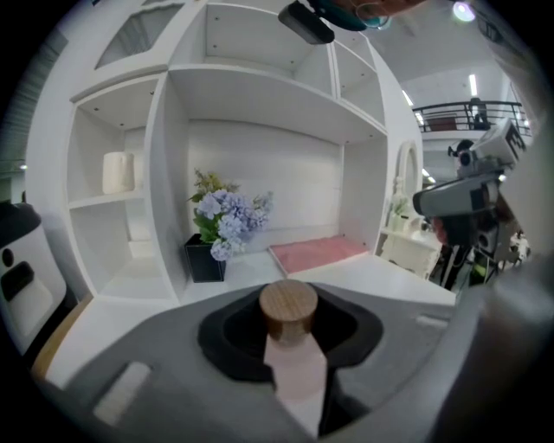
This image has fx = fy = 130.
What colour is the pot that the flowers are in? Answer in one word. Black
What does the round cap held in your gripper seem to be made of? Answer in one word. Wood
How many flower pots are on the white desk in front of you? Just one
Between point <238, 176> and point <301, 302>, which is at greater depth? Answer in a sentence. It's point <238, 176>.
